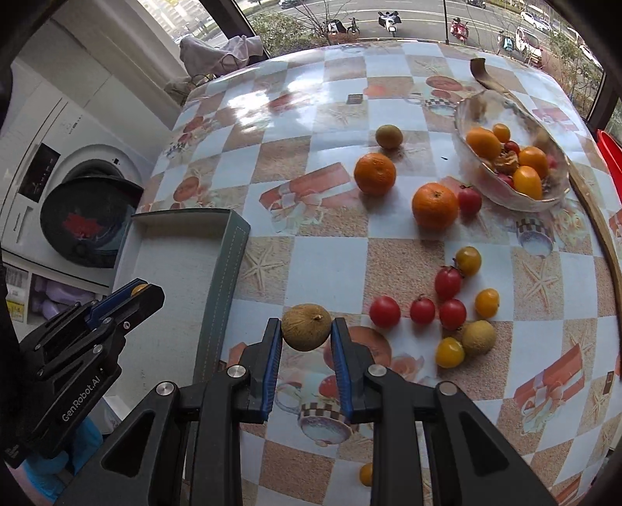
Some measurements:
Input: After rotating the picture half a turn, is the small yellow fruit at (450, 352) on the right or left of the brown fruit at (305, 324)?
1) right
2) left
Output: 2
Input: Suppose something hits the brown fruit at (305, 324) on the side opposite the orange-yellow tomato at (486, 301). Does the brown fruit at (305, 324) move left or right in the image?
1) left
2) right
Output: 2
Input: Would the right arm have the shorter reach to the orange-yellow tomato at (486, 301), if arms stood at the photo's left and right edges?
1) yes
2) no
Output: 1
